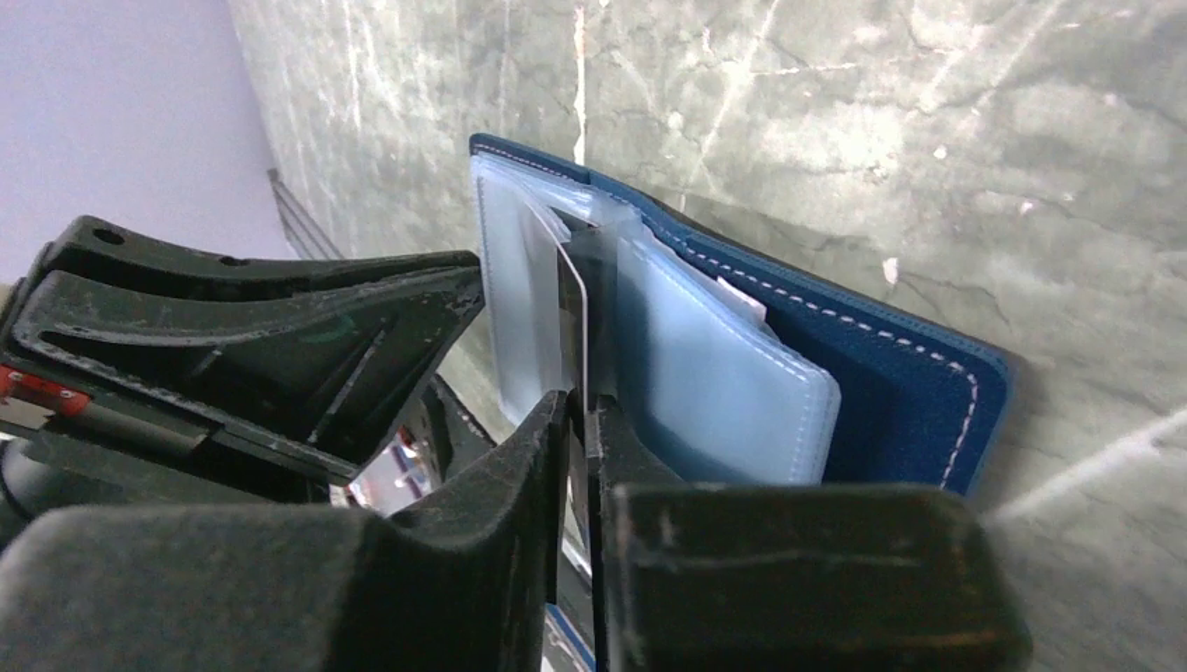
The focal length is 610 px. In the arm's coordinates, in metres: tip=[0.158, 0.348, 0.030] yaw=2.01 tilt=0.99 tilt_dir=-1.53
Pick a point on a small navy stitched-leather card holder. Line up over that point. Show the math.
Small navy stitched-leather card holder: at (921, 378)
Going straight down, the gripper lands at: (650, 379)
Error right in the picture ≈ 0.067 m
Error up in the picture ≈ 0.041 m
Picture right, in the arm's axes = (cos(yaw), sin(yaw)) = (cos(2.01), sin(2.01)) = (-0.425, 0.905)
Picture up, in the arm's axes = (-sin(yaw), cos(yaw)) = (-0.905, -0.425)
Move = error right × picture right + error up × picture up = 0.067 × (-0.425, 0.905) + 0.041 × (-0.905, -0.425) = (-0.066, 0.043) m
New position = tip + move = (0.158, 0.348) + (-0.066, 0.043) = (0.092, 0.391) m
Distance to move = √((-0.066)² + 0.043²) = 0.079 m
Lined up already (within 0.02 m)? 0.079 ≥ 0.02, so no
